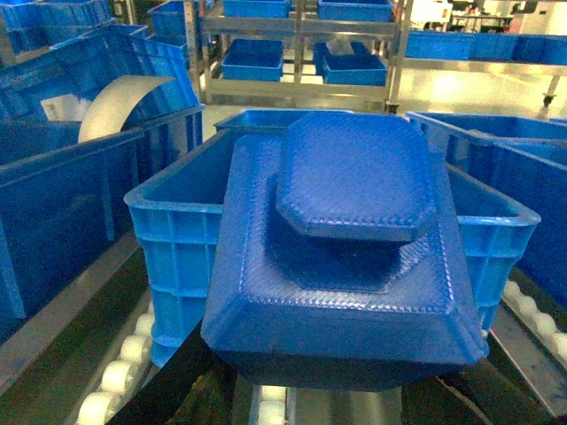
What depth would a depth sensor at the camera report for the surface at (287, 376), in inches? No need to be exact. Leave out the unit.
3

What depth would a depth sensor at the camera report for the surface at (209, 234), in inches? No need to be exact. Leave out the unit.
11

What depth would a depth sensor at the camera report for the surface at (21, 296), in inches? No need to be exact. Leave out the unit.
14

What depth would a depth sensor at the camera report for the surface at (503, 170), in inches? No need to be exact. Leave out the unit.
23

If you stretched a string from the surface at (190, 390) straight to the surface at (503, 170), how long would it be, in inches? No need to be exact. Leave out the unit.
25

